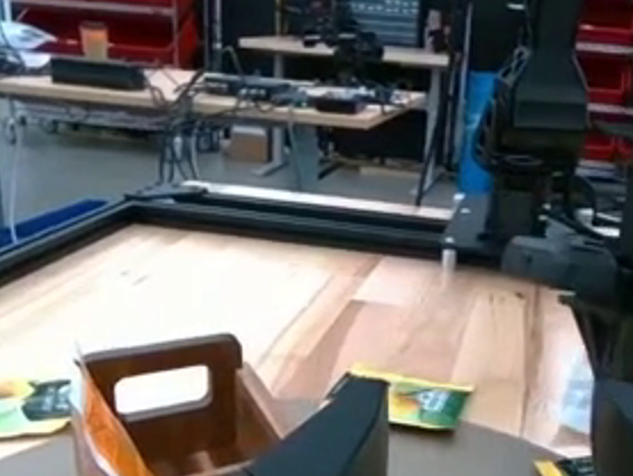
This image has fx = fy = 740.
Which has more distance from the camera: point column 538, row 326 or point column 494, row 472?
Point column 538, row 326.
distance point column 538, row 326 and point column 385, row 280
Around 13.7 cm.
Point column 263, row 117 vs point column 250, row 241: is the first one farther from the camera? Reply YES or NO.
YES.
Camera distance of point column 42, row 472?
Around 35.5 cm.
